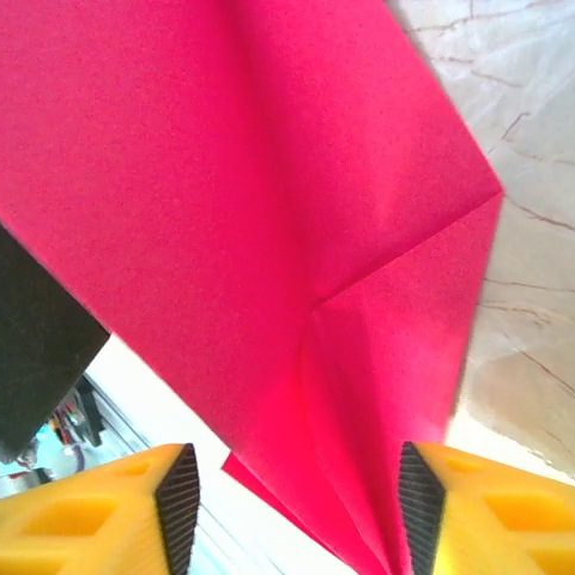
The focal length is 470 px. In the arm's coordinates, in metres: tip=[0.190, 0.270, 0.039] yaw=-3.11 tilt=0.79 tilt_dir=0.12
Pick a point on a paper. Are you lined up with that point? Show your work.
Paper: at (252, 180)
Where the gripper would land if lowered straight down: (378, 399)
Error right in the picture: about -0.027 m
Error up in the picture: about 0.049 m
Picture right, in the arm's axes = (cos(yaw), sin(yaw)) = (cos(-3.11), sin(-3.11)) = (-1.000, -0.032)
Picture up, in the arm's axes = (-sin(yaw), cos(yaw)) = (0.032, -1.000)
Move = error right * picture right + error up * picture up = -0.027 * (-1.000, -0.032) + 0.049 * (0.032, -1.000) = (0.029, -0.048) m
Goal = tip + move = (0.190, 0.270) + (0.029, -0.048) = (0.219, 0.222) m
Length of the move = sqrt(0.029^2 + (-0.048)^2) = 0.056 m
Lined up (within 0.02 m)? 0.056 >= 0.02, so no
